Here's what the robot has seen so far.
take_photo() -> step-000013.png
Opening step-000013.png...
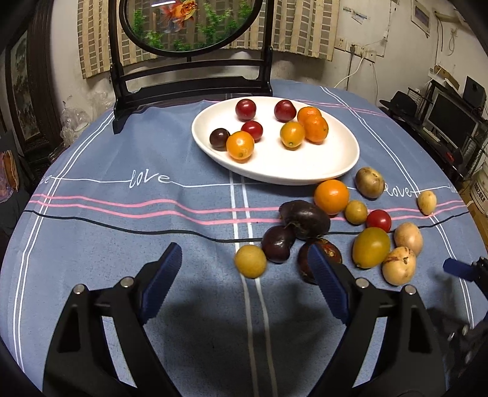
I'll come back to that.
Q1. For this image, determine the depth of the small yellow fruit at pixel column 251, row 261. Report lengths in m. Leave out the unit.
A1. 0.138

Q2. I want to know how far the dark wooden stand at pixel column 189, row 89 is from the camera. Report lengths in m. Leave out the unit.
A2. 0.363

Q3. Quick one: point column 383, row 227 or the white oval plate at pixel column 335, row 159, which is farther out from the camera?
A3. white oval plate at pixel column 335, row 159

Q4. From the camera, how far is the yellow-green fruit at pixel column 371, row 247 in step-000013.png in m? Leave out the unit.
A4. 0.134

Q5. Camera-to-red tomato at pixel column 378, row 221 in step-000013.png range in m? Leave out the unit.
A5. 0.163

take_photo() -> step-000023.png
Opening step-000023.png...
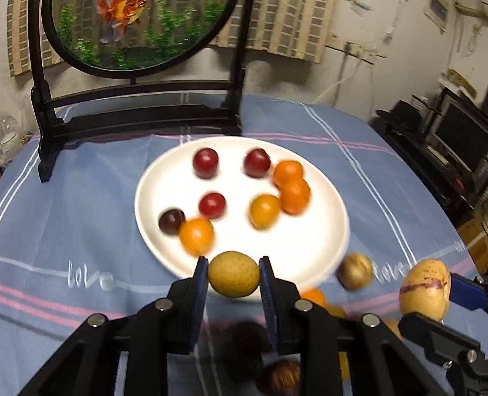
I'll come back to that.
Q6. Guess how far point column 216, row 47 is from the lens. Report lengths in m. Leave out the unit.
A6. 0.807

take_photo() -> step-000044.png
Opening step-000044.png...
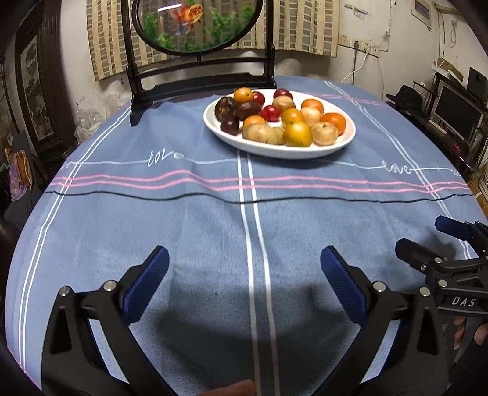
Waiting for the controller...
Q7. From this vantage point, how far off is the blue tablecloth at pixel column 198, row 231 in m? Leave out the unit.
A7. 0.171

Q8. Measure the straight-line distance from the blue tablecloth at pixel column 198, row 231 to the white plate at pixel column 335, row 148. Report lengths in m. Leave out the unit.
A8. 0.186

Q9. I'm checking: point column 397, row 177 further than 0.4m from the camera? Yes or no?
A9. no

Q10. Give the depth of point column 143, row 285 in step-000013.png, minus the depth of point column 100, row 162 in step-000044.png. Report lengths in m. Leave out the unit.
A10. -0.182

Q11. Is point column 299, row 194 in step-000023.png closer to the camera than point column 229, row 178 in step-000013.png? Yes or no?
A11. no

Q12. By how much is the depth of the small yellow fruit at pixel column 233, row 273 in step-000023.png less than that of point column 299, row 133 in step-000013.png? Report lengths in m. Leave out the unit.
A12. 0.142

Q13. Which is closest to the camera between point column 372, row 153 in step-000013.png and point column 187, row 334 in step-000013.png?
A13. point column 187, row 334 in step-000013.png

